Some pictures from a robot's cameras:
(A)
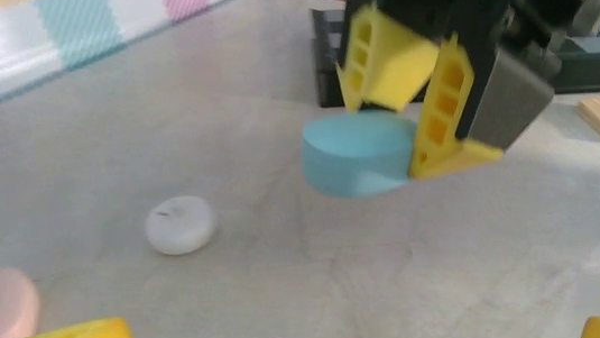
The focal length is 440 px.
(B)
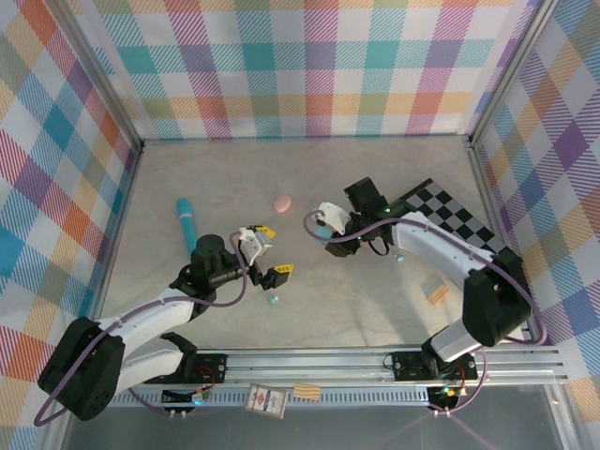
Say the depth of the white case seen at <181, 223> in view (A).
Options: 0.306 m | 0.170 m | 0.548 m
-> 0.306 m
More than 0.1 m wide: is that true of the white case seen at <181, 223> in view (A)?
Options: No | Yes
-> No
